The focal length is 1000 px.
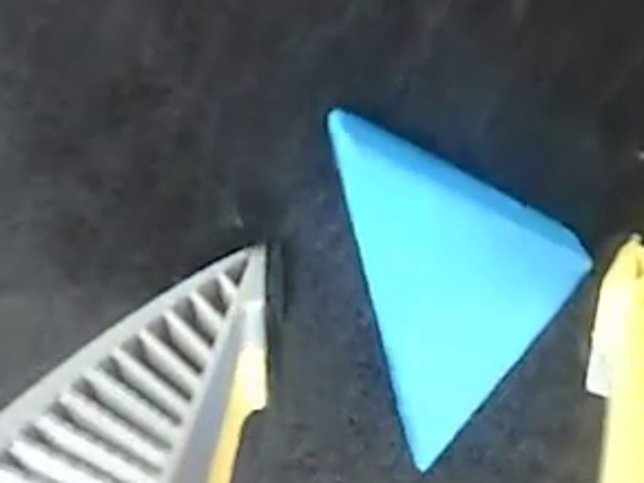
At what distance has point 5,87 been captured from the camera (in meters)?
0.111

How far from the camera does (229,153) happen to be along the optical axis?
119 millimetres

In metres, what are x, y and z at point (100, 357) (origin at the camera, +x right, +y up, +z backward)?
(-0.022, -0.012, -0.104)

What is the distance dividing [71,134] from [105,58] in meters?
0.010

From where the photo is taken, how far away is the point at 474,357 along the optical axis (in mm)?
130

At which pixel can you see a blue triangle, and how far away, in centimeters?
[450, 278], 12.6 centimeters

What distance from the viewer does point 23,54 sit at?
4.30 inches

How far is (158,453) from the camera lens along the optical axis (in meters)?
0.094

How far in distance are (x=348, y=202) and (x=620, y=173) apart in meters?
0.034

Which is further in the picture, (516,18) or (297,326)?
(297,326)

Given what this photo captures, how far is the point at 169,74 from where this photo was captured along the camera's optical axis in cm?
11.2

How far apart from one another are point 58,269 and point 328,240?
0.034 metres

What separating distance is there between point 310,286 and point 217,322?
23mm

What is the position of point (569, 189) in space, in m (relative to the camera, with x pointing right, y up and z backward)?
(0.031, 0.006, -0.125)

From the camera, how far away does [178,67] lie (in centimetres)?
11.2

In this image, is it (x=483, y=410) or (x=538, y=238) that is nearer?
(x=538, y=238)

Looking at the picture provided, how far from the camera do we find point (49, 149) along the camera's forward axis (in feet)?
0.382
